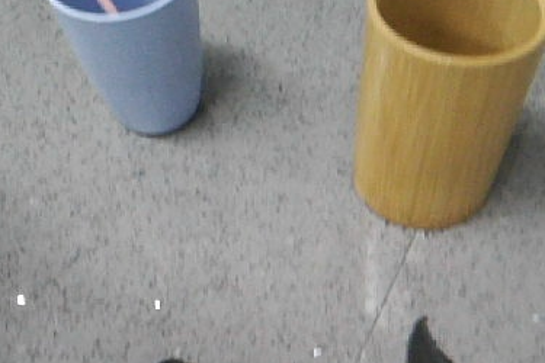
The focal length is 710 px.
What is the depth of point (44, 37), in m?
0.50
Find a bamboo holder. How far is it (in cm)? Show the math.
Pixel: (459, 21)
Edge pixels: (364, 55), (518, 113)
Apparent size = √((518 - 364)² + (113 - 55)²) = 165 px
Real size ≈ 7.6 cm
Distance from the camera = focal length × real size / apparent size = 710 × 7.6 / 165 = 32.7 cm
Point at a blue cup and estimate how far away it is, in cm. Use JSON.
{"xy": [140, 54], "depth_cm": 37.4}
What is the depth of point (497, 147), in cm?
35.2
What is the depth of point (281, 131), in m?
0.45
